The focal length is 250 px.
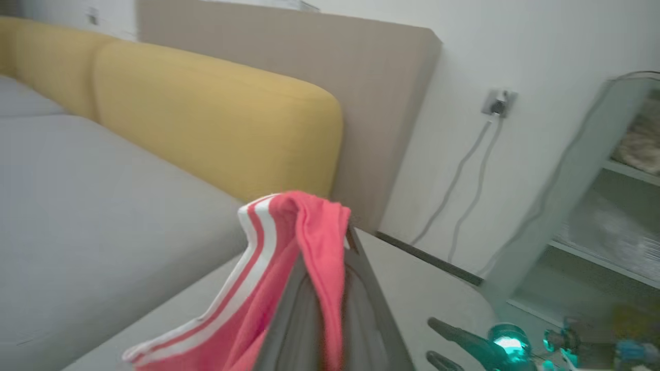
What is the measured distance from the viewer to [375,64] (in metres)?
0.782

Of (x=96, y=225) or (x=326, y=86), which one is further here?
(x=326, y=86)

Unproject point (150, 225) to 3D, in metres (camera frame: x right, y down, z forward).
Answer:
(-0.413, 0.065, 0.570)

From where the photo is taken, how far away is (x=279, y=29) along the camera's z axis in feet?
2.934

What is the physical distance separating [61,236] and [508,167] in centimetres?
129.1

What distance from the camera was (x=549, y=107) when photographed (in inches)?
31.05

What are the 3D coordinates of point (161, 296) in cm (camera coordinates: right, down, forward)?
(-32.8, 19.2, 47.8)

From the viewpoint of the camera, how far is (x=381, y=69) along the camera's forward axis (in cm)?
77.8

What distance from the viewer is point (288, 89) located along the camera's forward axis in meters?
0.714

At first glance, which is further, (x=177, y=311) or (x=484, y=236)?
(x=484, y=236)

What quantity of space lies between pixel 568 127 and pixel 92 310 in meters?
1.281

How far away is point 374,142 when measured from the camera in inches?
34.19

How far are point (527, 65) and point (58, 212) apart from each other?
1.380 metres

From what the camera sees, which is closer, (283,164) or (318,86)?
(283,164)

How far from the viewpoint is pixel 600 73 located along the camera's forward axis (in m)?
0.690

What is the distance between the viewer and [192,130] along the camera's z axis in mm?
809

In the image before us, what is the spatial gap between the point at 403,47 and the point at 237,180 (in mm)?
634
